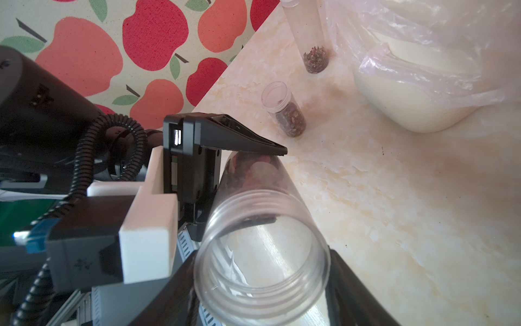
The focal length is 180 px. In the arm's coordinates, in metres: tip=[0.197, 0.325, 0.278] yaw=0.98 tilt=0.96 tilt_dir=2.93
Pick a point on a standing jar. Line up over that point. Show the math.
Standing jar: pixel (308, 34)
Going straight down, the gripper lands at: (335, 247)
Error right in the image ≈ 0.014 m, after correcting for the viewing angle (in raw pixels, the point is left of the landing spot)
Error up in the image ≈ 0.356 m
Image right, in the arm's axes = (cos(yaw), sin(yaw)) = (cos(0.98), sin(0.98)) = (0.557, 0.830)
Image up, in the arm's axes = (-sin(yaw), cos(yaw)) = (-0.830, 0.557)
Move = error right × image right + error up × image up = 0.014 × (0.557, 0.830) + 0.356 × (-0.830, 0.557) = (-0.288, 0.210) m
New position = tip + move = (0.197, 0.325) + (-0.288, 0.210) = (-0.091, 0.535) m
Length of the move = √((-0.288)² + 0.210²) = 0.356 m
Already lined up (within 0.02 m)? 0.356 ≥ 0.02, so no
